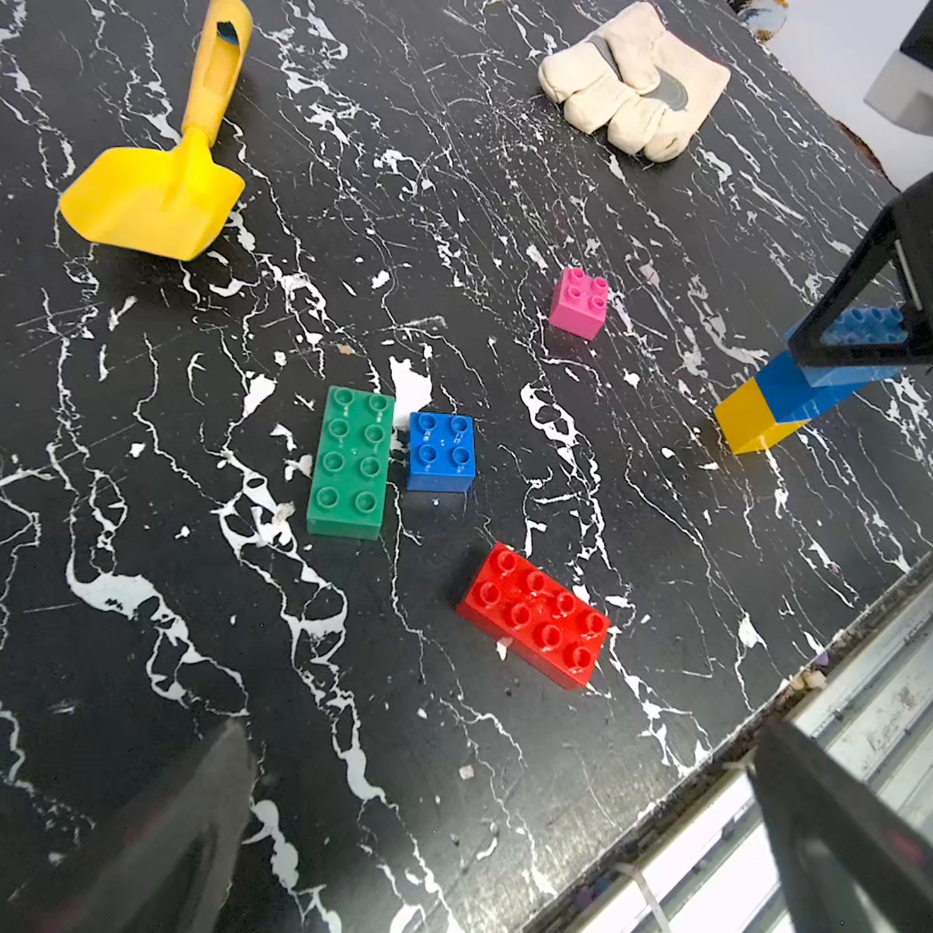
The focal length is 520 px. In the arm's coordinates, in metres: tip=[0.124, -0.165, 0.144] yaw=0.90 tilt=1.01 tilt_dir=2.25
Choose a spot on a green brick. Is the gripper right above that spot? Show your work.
Green brick: pixel (348, 487)
Where the gripper would land: (393, 759)
Gap right in the picture ≈ -0.032 m
Gap up in the picture ≈ 0.098 m
Picture right, in the arm's axes = (cos(yaw), sin(yaw)) = (cos(0.90), sin(0.90)) = (0.622, 0.783)
Picture up, in the arm's axes = (-sin(yaw), cos(yaw)) = (-0.783, 0.622)
Move = gap right × picture right + gap up × picture up = -0.032 × (0.622, 0.783) + 0.098 × (-0.783, 0.622) = (-0.097, 0.036) m
New position = tip + move = (0.124, -0.165) + (-0.097, 0.036) = (0.027, -0.129) m
Distance to move = √((-0.097)² + 0.036²) = 0.103 m
Lined up (within 0.02 m)? 0.103 ≥ 0.02, so no
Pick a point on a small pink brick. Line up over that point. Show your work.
Small pink brick: pixel (581, 293)
Where the gripper would land: (393, 759)
Gap right in the picture ≈ 0.089 m
Gap up in the picture ≈ 0.238 m
Picture right, in the arm's axes = (cos(yaw), sin(yaw)) = (cos(0.90), sin(0.90)) = (0.622, 0.783)
Picture up, in the arm's axes = (-sin(yaw), cos(yaw)) = (-0.783, 0.622)
Move = gap right × picture right + gap up × picture up = 0.089 × (0.622, 0.783) + 0.238 × (-0.783, 0.622) = (-0.131, 0.218) m
New position = tip + move = (0.124, -0.165) + (-0.131, 0.218) = (-0.007, 0.053) m
Distance to move = √((-0.131)² + 0.218²) = 0.254 m
Already lined up (within 0.02 m)? 0.254 ≥ 0.02, so no
